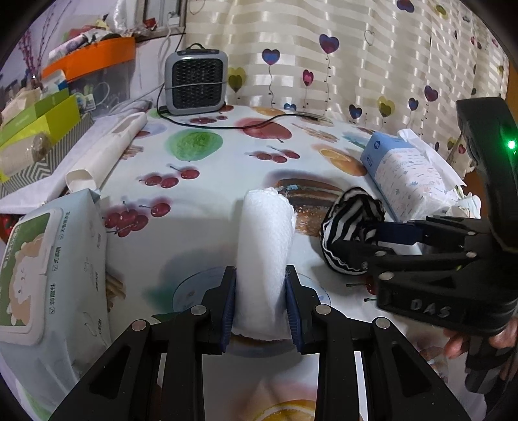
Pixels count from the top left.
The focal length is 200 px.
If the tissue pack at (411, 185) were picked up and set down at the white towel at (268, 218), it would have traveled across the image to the left.
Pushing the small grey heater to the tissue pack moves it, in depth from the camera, closer
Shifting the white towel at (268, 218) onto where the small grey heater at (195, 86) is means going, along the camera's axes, 121 millimeters left, 240 millimeters up and 164 millimeters forward.
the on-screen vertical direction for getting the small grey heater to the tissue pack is down
